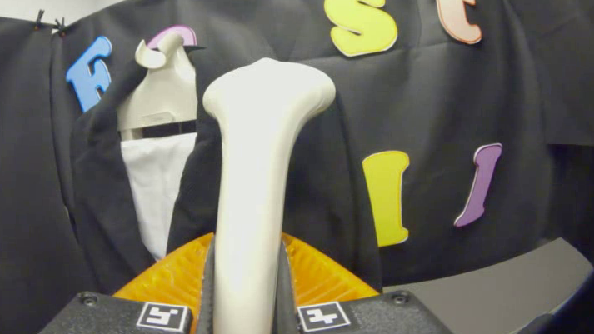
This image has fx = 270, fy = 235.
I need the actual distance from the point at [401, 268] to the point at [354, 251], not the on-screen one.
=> ~54.7 cm
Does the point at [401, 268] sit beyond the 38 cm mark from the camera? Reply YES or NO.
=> YES
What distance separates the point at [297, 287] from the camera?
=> ~9.5 cm
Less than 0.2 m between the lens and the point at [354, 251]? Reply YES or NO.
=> NO
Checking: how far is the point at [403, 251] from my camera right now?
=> ~68.9 cm
